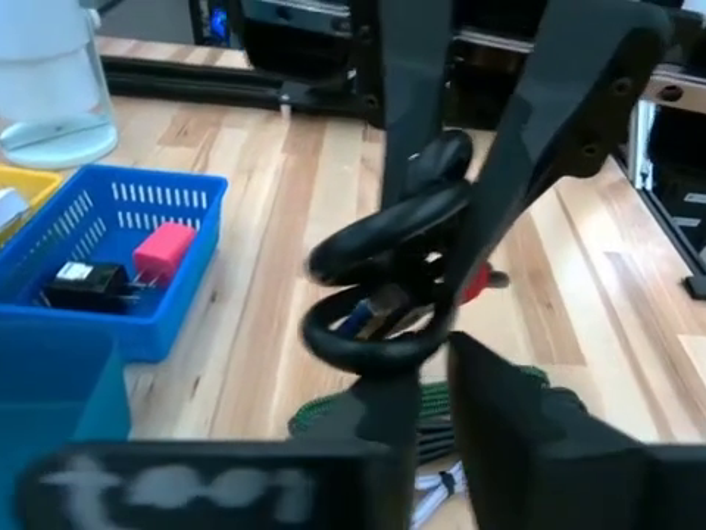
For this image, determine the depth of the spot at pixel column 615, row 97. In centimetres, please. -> Roughly 11.6 centimetres.
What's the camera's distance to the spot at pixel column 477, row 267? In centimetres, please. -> Roughly 11.0 centimetres.
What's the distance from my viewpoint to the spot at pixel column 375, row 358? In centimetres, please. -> Roughly 8.6 centimetres.
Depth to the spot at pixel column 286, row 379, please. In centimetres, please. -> Roughly 31.9 centimetres.
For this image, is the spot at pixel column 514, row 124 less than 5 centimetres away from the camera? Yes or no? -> No.
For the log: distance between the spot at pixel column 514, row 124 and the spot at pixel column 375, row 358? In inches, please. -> Roughly 2.5 inches.
